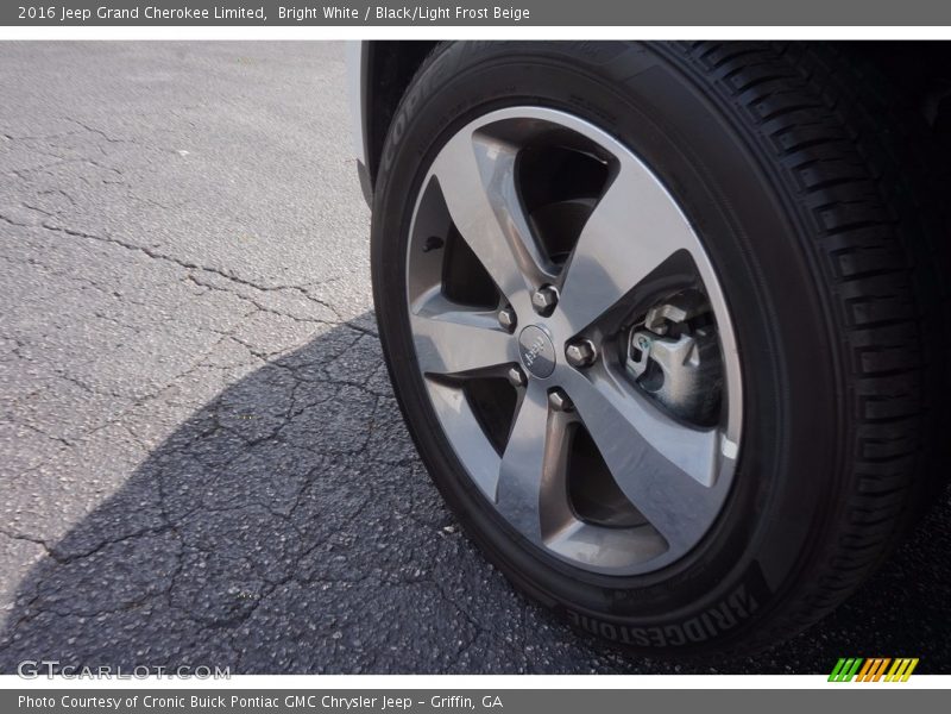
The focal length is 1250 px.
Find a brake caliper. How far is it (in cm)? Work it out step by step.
Location: (679, 357)
Edge pixels: (665, 300), (694, 423)
Span in pixels = sqrt((694 - 665)^2 + (423 - 300)^2) = 126 px
Actual span: about 13.0 cm
Depth = focal length * actual span / span in pixels = 1250 * 13.0 / 126 = 129.0 cm
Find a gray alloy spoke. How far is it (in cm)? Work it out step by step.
Location: (653, 458)
Edge pixels: (577, 373), (707, 525)
Span in pixels = sqrt((707 - 577)^2 + (525 - 373)^2) = 200 px
Actual span: about 20.8 cm
Depth = focal length * actual span / span in pixels = 1250 * 20.8 / 200 = 130.0 cm
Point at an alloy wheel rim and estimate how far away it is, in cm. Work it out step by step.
Location: (574, 339)
Edge pixels: (492, 114), (656, 568)
Span in pixels = sqrt((656 - 492)^2 + (568 - 114)^2) = 483 px
Actual span: about 53.2 cm
Depth = focal length * actual span / span in pixels = 1250 * 53.2 / 483 = 137.7 cm
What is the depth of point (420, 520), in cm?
162.7
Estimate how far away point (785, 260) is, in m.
1.13
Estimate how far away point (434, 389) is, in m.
1.55
